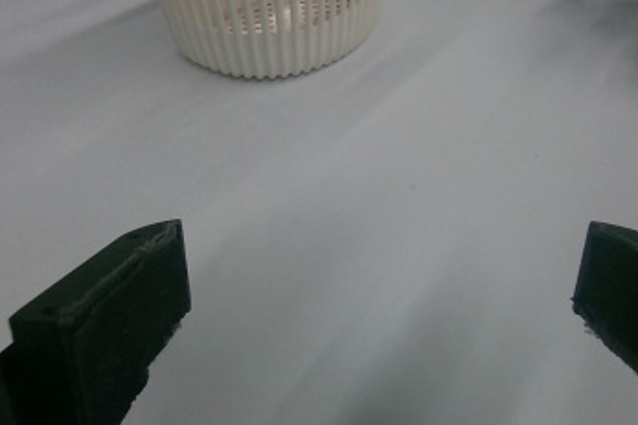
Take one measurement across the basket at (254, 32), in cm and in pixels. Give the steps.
Actual span ~ 12.2 cm
Edge pixels: (171, 33), (370, 33)
Span in pixels = 370 - 171 = 199 px
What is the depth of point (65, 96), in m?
0.227
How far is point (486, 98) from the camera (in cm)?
24.1
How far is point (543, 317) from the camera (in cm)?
15.8
